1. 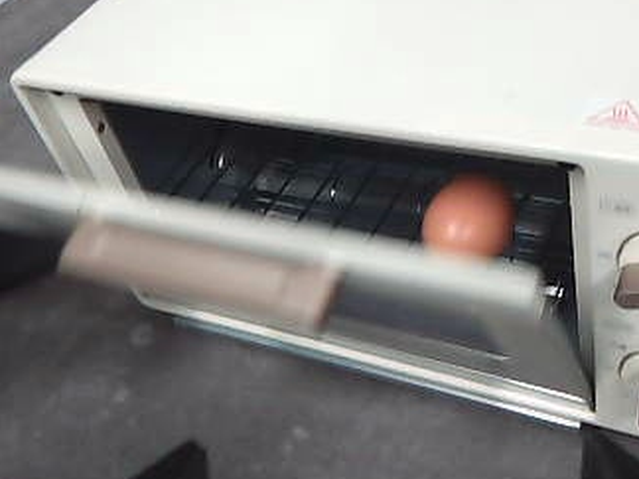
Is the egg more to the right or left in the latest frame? right
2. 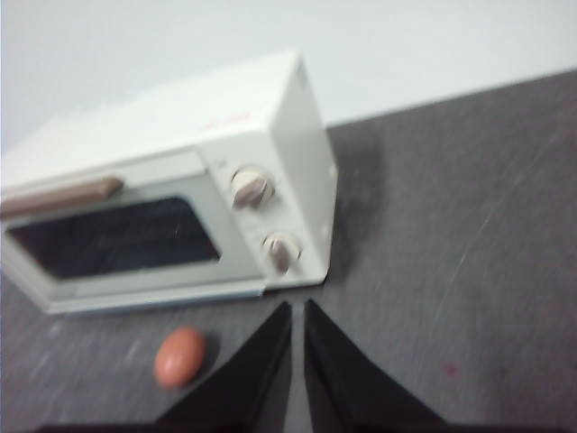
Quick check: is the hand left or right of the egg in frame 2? right
